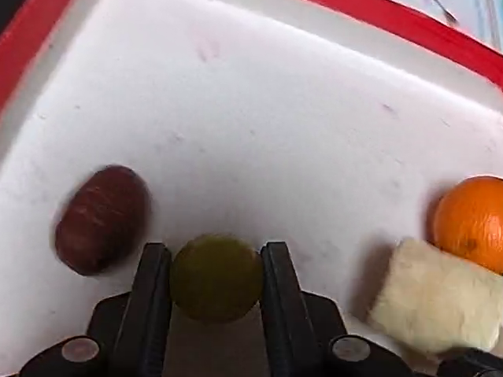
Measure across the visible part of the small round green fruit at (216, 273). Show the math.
Physical size: about 2.2 cm
Edges: (216, 235), (216, 323)
Apparent size = 323 - 235 = 88 px
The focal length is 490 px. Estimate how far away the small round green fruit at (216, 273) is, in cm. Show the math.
Depth = focal length * physical size / apparent size = 490 * 2.2 / 88 = 12.2 cm
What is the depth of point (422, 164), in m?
0.173
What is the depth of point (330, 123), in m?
0.173
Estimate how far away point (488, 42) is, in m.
0.227
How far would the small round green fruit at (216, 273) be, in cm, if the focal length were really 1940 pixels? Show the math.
Depth = focal length * physical size / apparent size = 1940 * 2.2 / 88 = 48.5 cm
